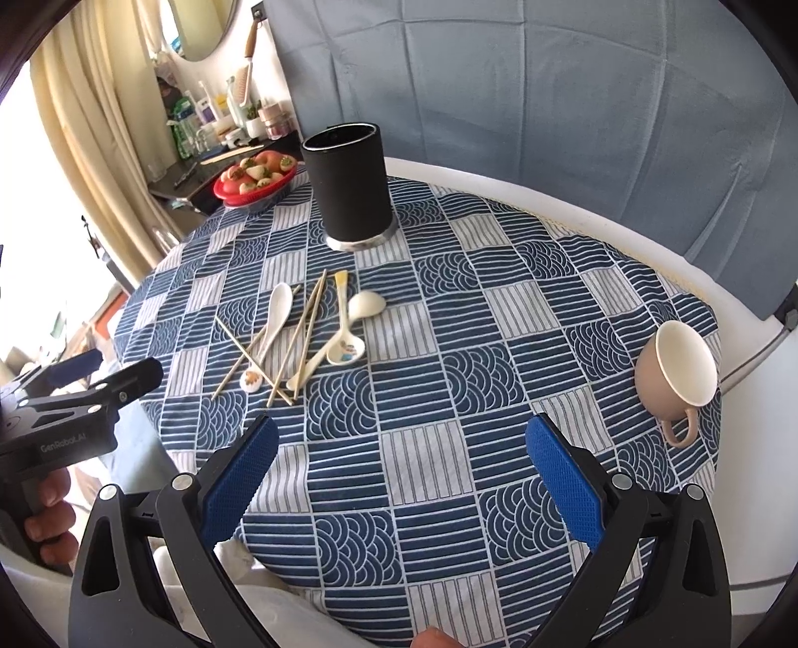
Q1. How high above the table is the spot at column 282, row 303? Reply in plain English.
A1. Its height is 0.7in.

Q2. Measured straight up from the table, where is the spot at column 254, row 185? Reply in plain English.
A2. Its height is 2.8in.

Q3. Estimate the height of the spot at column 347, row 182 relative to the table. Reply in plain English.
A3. It's 4.2in up.

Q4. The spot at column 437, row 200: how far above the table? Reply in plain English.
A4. It's 0.0in up.

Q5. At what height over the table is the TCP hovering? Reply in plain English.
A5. The drop is 6.1in.

